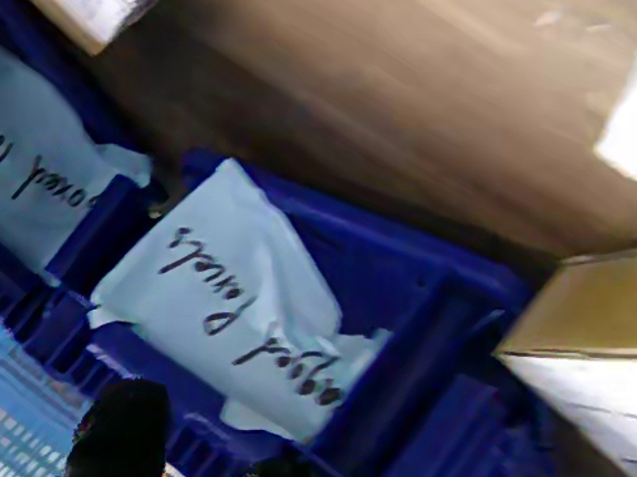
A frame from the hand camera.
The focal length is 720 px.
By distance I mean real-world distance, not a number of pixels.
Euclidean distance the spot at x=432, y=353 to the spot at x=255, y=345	3.0in
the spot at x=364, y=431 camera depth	10.0in
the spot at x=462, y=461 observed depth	9.8in
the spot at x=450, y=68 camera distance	8.8in
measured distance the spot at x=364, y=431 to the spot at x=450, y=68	4.9in
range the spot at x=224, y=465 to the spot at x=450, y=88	6.1in
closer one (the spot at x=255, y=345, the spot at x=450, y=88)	the spot at x=450, y=88
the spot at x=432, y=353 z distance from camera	10.5in
